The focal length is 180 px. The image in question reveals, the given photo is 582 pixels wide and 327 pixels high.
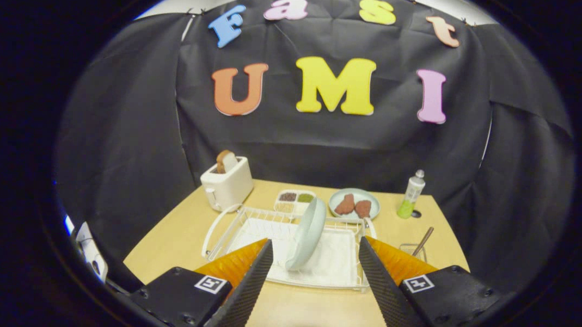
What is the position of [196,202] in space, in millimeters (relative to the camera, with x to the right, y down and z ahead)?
(-407, 179, 645)

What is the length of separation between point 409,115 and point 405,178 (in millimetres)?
355

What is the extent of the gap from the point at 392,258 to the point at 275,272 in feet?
1.220

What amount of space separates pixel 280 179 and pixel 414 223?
66.1 centimetres

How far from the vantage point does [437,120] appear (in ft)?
1.852

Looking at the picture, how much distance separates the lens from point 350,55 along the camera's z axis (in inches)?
22.31

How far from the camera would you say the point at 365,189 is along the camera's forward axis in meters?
0.807

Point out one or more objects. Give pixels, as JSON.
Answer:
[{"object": "tabletop", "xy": [313, 314]}, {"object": "pale green plate", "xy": [308, 234]}, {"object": "small basket", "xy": [413, 251]}, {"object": "white dish rack", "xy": [226, 227]}]

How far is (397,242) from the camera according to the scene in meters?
0.416

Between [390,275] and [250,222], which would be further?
[250,222]

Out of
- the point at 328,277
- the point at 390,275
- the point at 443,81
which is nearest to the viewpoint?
the point at 390,275

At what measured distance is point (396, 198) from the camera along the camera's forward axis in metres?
0.630

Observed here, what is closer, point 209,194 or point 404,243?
point 404,243

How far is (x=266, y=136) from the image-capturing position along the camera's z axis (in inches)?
31.88

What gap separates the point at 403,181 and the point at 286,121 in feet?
2.157

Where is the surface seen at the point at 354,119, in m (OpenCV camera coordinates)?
(0.262, -0.215, 0.686)

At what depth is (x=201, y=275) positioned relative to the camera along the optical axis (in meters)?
0.068

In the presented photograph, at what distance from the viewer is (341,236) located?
45.9 cm
